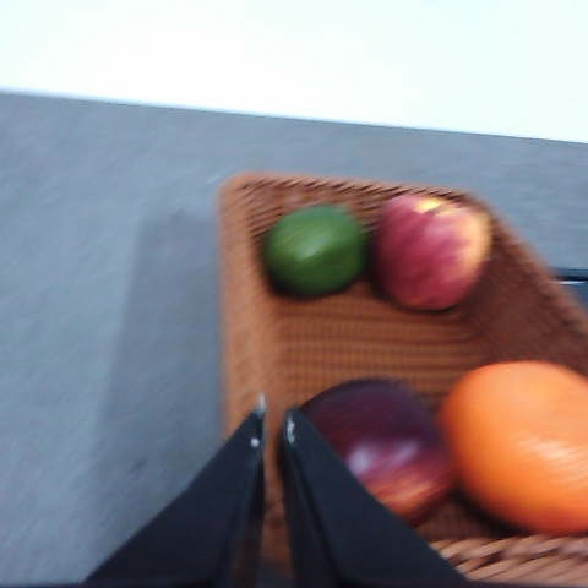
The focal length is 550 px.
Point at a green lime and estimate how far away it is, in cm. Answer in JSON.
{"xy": [317, 245], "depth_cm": 34.1}
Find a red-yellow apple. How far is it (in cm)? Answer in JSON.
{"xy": [431, 245], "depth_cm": 33.6}
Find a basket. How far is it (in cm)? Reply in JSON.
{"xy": [290, 348], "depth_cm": 32.8}
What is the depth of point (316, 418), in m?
0.216
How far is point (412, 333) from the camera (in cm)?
35.4
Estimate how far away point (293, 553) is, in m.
0.106
